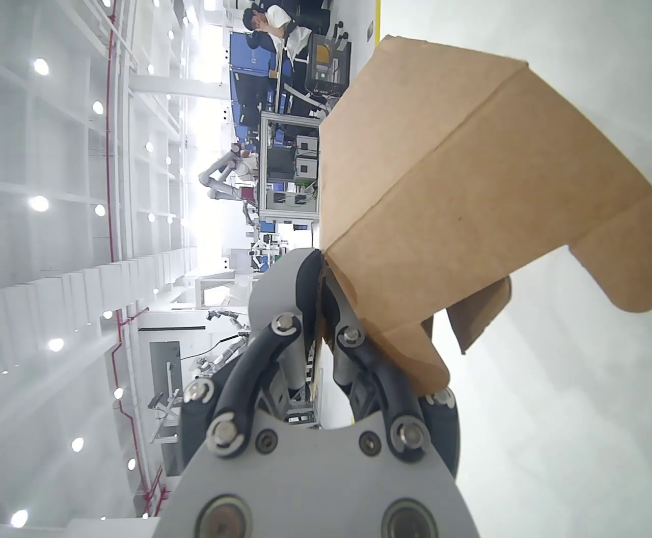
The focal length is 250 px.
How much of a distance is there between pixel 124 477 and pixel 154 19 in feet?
38.120

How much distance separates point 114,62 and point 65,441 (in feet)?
24.626

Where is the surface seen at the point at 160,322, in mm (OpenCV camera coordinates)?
(-5104, 1638, 7709)

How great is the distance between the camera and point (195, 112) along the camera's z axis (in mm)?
7113

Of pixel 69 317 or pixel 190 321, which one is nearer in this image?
pixel 69 317

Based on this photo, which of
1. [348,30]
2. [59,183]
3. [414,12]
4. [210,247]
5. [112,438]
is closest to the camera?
[414,12]

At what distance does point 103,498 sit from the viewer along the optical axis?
15.253 feet

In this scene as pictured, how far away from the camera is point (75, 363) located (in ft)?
12.786

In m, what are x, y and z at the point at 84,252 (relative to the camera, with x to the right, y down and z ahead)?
(-4.597, -0.387, 4.537)

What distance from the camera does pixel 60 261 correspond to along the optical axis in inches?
158.09

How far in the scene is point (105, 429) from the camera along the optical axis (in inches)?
195.12

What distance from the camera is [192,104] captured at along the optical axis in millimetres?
7021

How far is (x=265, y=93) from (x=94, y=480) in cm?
771.4

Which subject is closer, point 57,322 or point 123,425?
point 57,322

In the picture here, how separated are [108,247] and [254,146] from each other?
4496 millimetres

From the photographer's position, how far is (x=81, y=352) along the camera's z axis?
412.6cm

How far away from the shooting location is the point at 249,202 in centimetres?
330.9

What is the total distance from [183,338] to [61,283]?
518.8cm

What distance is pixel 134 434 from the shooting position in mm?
6275

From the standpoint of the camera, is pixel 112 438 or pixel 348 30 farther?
pixel 112 438

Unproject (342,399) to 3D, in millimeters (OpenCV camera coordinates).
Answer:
(267, 1375, 2608)

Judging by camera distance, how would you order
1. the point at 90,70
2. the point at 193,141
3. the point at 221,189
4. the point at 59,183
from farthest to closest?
1. the point at 193,141
2. the point at 90,70
3. the point at 59,183
4. the point at 221,189

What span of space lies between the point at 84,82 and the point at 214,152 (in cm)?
357.8
